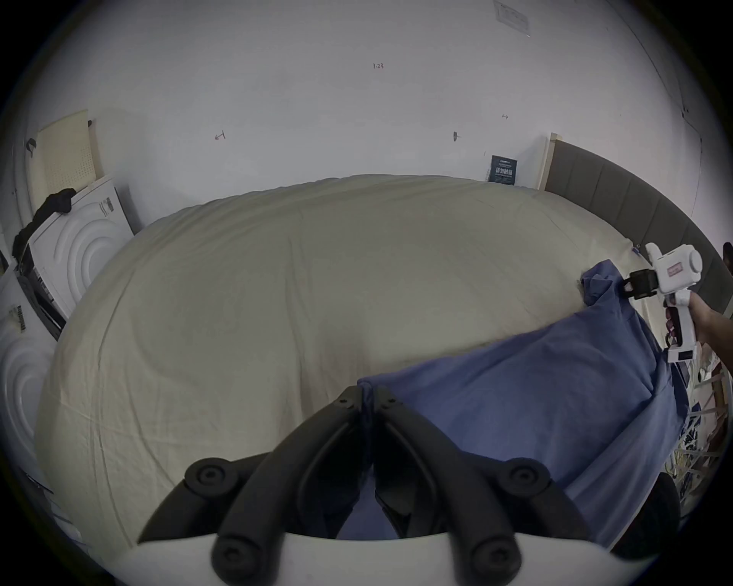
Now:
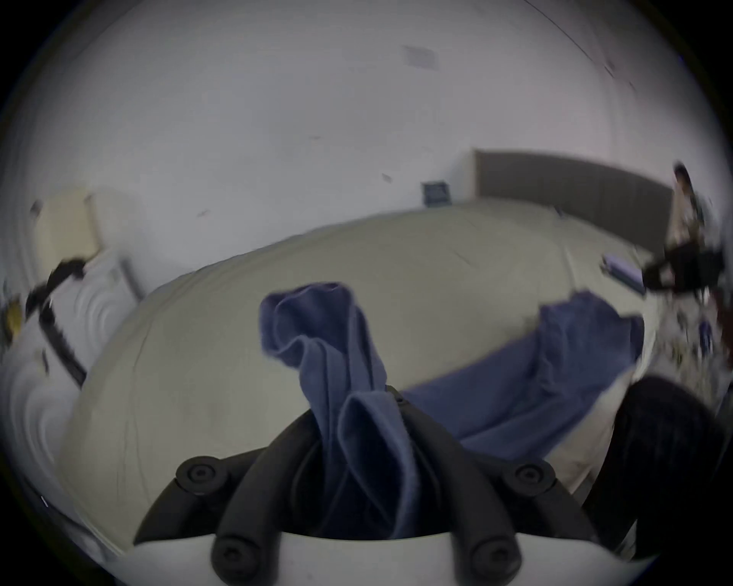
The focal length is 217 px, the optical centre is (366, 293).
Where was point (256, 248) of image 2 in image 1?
[280, 186]
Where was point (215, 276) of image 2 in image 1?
[222, 214]
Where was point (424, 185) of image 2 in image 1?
[493, 158]
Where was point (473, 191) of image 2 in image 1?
[542, 182]
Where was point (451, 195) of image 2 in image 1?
[518, 178]
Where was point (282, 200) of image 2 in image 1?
[324, 133]
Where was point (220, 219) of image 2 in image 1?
[240, 146]
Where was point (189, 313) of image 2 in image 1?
[178, 268]
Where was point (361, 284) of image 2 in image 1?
[446, 284]
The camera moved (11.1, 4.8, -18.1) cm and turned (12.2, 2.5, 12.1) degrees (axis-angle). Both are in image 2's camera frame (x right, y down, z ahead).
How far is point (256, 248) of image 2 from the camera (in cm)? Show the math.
In image 1: (280, 186)
Lens distortion: too large to triangulate
Estimated depth ≈ 101.2 cm
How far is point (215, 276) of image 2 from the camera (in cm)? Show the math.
In image 1: (222, 214)
Lens distortion: too large to triangulate
Estimated depth ≈ 77.4 cm
